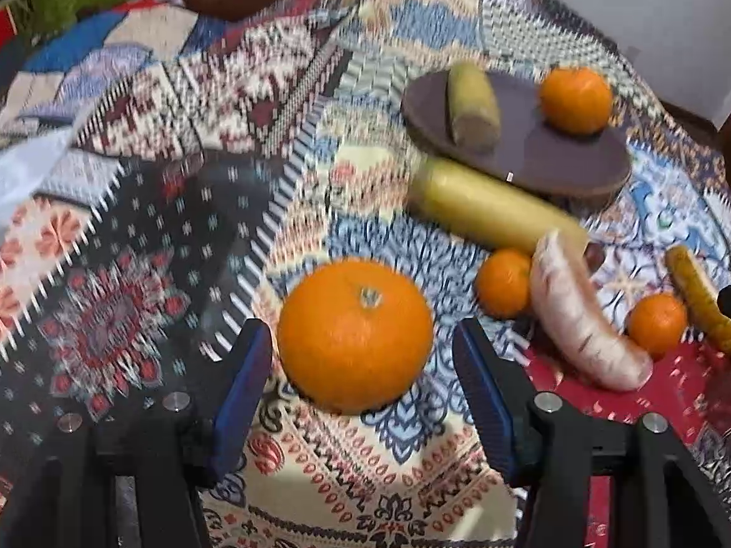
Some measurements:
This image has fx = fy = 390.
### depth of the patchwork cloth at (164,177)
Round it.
roughly 23 centimeters

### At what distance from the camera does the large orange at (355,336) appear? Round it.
roughly 13 centimeters

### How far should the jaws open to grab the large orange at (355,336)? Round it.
roughly 6 centimeters

